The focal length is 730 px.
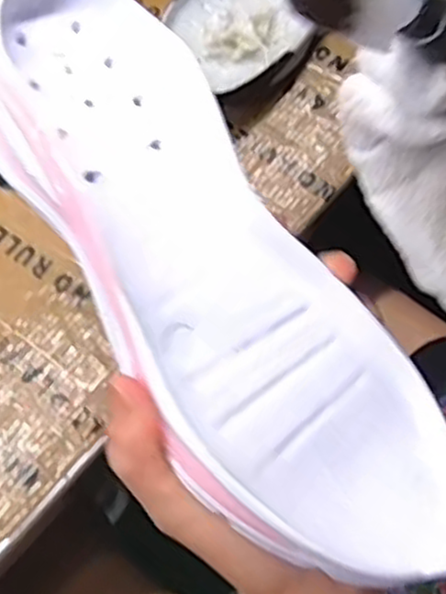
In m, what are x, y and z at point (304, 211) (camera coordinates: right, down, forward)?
(0.053, -0.057, 0.475)

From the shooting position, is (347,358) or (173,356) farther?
(347,358)

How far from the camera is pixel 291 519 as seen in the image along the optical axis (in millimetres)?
265

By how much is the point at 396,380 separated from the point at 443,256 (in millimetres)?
58

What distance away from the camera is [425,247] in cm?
28.1

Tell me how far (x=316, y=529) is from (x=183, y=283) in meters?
0.096

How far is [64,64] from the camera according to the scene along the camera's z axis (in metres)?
0.290

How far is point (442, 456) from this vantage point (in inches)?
11.72

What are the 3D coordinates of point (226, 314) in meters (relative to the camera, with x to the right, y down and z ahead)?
(0.001, 0.006, 0.293)

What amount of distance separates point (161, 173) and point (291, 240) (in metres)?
0.060

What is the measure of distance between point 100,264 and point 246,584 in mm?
123

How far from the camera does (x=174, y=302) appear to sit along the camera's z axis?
280mm

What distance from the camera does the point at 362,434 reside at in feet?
0.977

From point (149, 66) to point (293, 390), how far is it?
0.146 m

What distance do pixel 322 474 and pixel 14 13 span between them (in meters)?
0.217

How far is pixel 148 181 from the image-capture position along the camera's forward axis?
292mm

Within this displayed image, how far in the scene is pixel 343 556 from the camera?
0.265 m

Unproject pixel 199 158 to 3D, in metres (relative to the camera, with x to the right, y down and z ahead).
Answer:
(-0.010, -0.057, 0.294)

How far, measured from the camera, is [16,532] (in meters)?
0.421
